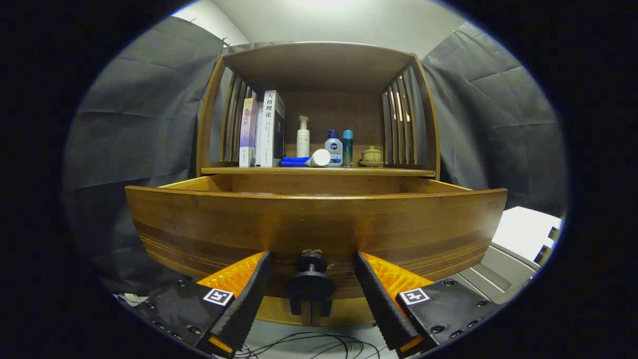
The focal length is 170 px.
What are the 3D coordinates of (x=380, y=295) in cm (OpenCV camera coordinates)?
(3.6, 7.6, 7.4)

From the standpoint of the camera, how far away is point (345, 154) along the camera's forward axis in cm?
58.0

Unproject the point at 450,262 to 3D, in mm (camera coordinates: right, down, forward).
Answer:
(169, 119, 146)

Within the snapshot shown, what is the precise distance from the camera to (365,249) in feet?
0.463

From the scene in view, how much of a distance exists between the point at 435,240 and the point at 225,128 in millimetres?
541

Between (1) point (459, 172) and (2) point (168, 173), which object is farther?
(1) point (459, 172)

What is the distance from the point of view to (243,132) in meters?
0.456

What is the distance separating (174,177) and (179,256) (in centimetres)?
78.4

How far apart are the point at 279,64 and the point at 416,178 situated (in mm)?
547

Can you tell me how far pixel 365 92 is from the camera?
64.2cm

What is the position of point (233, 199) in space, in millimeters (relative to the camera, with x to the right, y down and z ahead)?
(-73, 19, 134)

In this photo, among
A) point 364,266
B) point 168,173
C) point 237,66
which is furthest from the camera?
point 168,173

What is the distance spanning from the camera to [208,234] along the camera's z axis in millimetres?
140

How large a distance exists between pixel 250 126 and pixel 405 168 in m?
0.479

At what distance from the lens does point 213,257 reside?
0.144 m

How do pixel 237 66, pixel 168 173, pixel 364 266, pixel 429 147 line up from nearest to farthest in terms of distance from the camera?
pixel 364 266, pixel 429 147, pixel 237 66, pixel 168 173

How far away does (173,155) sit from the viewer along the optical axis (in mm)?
661

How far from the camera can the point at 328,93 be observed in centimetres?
65.7

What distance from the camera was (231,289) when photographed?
0.239 ft

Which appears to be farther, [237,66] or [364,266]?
[237,66]

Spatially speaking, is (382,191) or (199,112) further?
(199,112)

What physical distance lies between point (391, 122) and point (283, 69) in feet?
1.427

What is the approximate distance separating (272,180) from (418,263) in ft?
1.213
